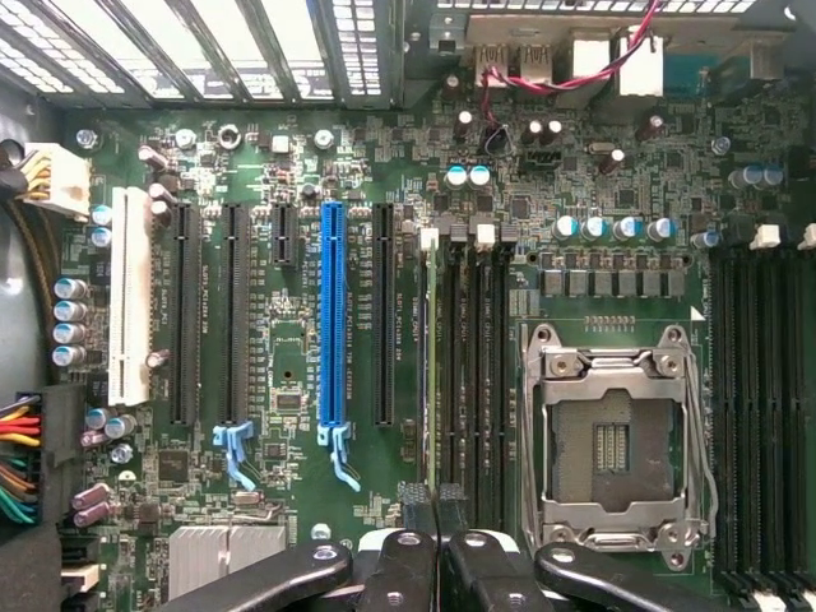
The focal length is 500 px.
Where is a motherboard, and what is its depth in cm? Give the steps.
Pixel: (435, 296)
Endpoints: (59, 355), (806, 337)
Size in pixels = sqrt((806 - 59)**2 + (355 - 337)**2) = 747 px
True size ~ 31.2 cm
Distance = focal length * true size / size in pixels = 500 * 31.2 / 747 = 20.9 cm
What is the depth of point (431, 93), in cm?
21.5
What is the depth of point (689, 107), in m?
0.218
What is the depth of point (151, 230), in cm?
20.8
